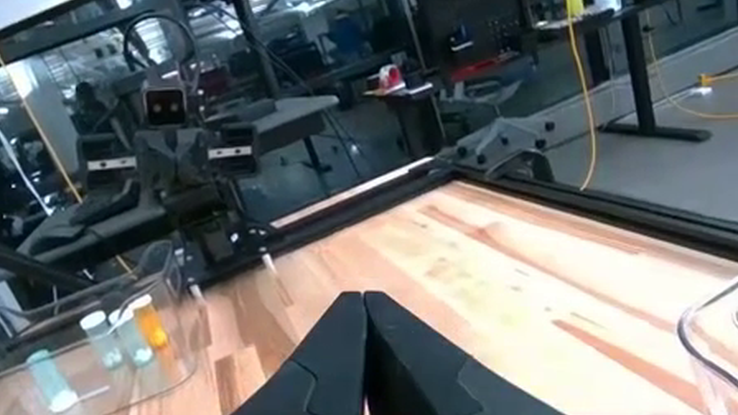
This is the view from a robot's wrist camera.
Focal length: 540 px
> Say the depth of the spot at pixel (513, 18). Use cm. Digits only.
251.8
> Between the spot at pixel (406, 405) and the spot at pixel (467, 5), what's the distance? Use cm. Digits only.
253.8
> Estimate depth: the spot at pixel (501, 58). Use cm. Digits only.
252.2
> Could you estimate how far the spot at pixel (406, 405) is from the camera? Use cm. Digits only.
7.2
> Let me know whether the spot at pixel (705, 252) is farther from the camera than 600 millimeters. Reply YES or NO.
NO.
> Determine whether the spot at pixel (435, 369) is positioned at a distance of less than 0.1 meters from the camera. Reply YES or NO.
YES.
